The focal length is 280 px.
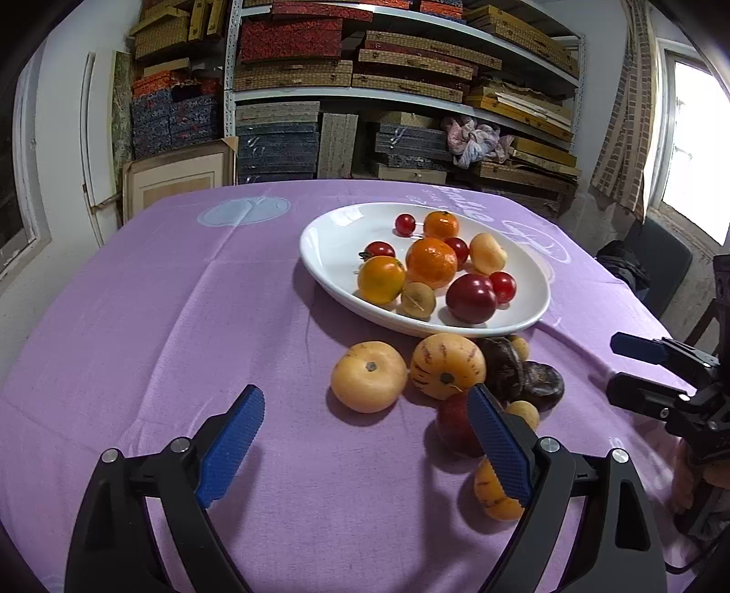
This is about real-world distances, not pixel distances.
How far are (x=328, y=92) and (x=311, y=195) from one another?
0.88 m

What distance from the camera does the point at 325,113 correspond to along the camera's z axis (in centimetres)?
107.0

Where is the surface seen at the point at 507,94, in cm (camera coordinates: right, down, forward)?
(70.8, -108.9, 96.5)

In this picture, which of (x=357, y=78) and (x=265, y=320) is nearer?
(x=265, y=320)

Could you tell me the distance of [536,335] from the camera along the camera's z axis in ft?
0.78

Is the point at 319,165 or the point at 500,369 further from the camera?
the point at 319,165

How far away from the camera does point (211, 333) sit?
20.4 cm

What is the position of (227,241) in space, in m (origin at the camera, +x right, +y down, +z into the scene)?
(-0.186, -0.093, 0.334)

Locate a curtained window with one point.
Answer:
(693,136)

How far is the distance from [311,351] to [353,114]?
1388mm

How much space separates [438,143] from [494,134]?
0.32 meters

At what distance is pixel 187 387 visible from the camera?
161 mm

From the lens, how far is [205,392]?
162mm

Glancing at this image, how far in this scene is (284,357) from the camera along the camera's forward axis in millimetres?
195

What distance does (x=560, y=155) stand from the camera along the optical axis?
3.756 feet

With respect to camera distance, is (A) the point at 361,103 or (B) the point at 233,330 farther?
(A) the point at 361,103

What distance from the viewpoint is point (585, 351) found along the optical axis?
20.6 centimetres

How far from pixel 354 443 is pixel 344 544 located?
0.06 metres
